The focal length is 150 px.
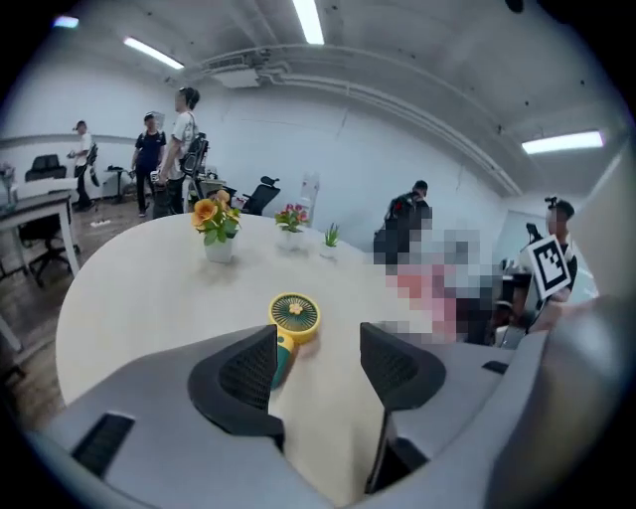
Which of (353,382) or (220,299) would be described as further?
(220,299)

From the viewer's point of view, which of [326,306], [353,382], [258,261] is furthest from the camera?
[258,261]

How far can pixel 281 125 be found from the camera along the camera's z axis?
2.423 m

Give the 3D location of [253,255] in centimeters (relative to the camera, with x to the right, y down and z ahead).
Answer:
(-18.1, 1.0, 40.6)

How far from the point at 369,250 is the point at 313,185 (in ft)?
5.334

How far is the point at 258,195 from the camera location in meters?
2.234

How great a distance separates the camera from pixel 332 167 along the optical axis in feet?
8.393

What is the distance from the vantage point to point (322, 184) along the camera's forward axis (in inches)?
105.00

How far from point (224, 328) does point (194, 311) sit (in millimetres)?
59

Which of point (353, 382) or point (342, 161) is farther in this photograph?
point (342, 161)

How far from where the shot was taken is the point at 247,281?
30.3 centimetres

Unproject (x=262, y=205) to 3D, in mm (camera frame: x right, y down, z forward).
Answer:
(-831, -714, 2144)

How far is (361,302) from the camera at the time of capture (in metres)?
0.367

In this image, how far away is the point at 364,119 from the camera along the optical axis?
2.222 m

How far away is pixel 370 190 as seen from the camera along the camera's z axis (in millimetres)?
2583

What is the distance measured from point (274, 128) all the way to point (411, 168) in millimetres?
2783

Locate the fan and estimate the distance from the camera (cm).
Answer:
[292,320], 20.0 cm

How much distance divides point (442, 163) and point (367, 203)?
183.1 cm
